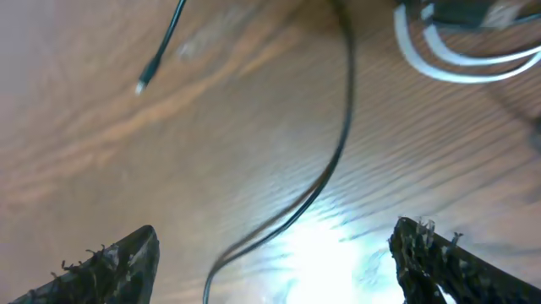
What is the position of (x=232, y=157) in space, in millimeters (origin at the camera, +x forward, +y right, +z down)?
(244, -32, 6)

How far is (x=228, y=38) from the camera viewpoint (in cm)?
22.8

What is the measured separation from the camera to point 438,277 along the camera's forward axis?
0.233 feet

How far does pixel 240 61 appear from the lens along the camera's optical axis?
0.229 metres

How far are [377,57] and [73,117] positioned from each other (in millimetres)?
300

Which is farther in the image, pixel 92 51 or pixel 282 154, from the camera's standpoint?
pixel 92 51

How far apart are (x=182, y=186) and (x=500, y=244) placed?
0.263 m

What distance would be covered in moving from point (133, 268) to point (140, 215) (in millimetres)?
223

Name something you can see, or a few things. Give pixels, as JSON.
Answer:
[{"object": "white cable", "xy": [457, 62]}, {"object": "black cable", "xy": [333, 160]}]

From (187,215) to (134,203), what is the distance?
2.41 inches

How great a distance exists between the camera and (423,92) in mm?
197

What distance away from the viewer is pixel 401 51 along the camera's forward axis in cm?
19.6

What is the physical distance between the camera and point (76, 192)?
11.84 inches

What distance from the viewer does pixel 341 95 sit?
0.212m

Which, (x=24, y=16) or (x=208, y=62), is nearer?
(x=208, y=62)

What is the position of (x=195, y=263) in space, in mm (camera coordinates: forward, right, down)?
(273, -72, 113)

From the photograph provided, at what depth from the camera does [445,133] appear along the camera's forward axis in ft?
0.646

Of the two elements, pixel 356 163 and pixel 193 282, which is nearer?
pixel 356 163
